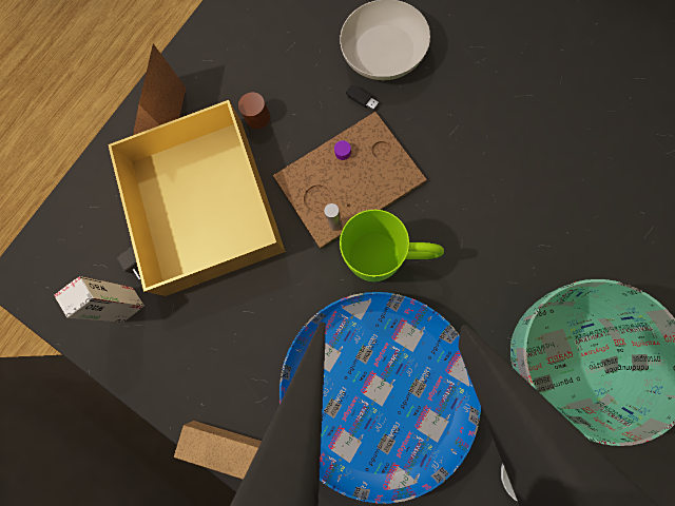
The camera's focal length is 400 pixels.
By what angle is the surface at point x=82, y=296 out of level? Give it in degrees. 1°
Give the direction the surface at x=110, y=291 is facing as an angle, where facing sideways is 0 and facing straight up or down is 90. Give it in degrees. 0°
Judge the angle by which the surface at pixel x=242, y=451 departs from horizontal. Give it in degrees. 0°
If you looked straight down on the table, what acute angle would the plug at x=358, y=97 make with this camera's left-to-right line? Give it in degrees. 37°
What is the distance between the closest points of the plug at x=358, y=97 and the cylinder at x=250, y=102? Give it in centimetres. 11 cm
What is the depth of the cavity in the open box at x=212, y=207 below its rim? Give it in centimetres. 5 cm
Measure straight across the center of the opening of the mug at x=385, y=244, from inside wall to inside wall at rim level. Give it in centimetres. 7 cm
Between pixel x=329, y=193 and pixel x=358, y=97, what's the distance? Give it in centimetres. 14 cm
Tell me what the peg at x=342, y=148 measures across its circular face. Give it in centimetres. 2 cm
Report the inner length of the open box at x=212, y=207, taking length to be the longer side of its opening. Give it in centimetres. 19 cm
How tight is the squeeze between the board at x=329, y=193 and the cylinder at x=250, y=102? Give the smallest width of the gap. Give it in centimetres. 7 cm
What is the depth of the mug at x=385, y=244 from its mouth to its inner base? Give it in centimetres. 7 cm
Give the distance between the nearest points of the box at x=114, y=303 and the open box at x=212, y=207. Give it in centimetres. 3 cm
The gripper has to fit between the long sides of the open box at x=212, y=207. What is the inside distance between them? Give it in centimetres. 16 cm
